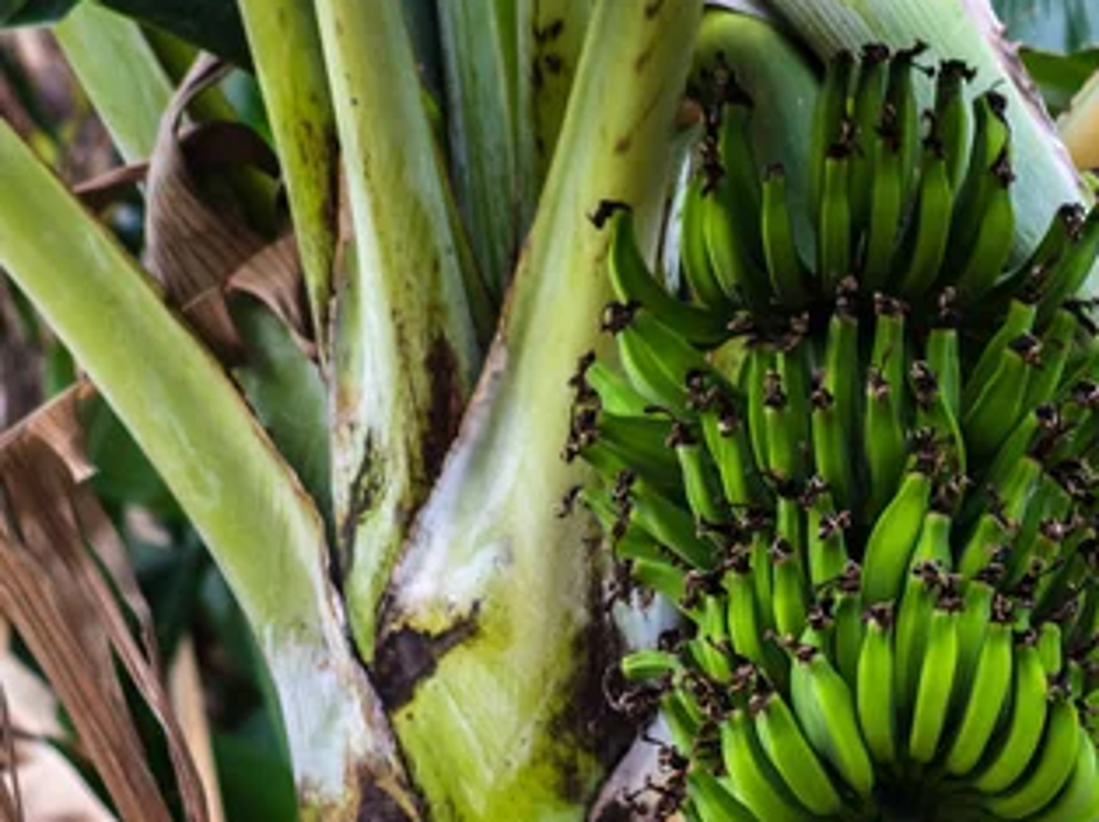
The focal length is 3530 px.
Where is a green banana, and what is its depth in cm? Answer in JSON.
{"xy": [985, 201], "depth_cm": 202.0}
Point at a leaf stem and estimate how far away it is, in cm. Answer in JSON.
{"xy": [519, 487], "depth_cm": 219.7}
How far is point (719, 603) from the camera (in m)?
1.98
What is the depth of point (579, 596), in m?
2.20
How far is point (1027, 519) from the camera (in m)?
1.97
